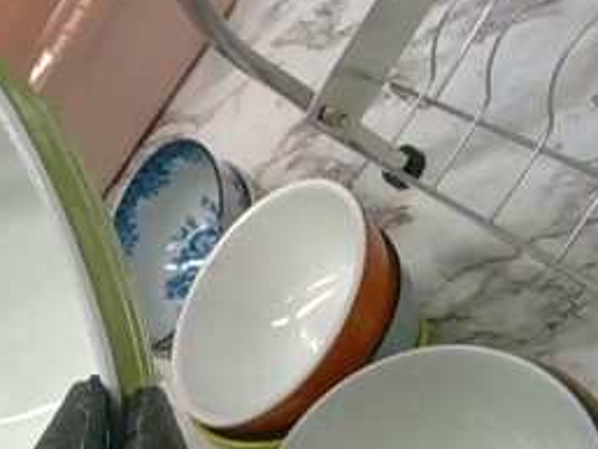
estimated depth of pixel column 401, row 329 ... 14.7 inches
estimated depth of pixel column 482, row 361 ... 12.8 inches
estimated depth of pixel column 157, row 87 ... 27.8 inches
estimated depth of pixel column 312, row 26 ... 24.6 inches
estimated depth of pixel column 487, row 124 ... 18.3 inches
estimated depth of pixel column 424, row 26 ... 21.3 inches
